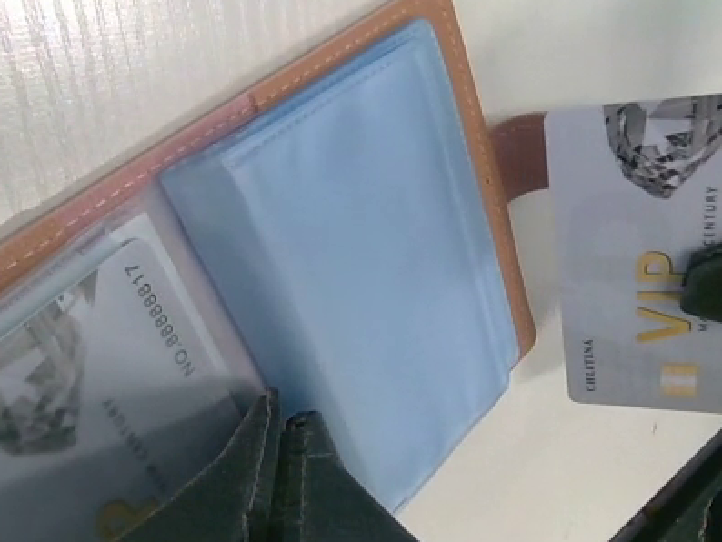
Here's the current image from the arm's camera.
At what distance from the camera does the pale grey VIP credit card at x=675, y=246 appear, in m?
0.161 meters.

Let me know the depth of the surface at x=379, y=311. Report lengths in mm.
151 millimeters.

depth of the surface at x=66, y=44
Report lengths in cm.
11.2 centimeters.

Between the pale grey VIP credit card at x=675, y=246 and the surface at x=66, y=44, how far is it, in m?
0.129 meters.

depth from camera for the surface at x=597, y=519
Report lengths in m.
0.272 meters.

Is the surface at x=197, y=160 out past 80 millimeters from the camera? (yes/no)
Yes.

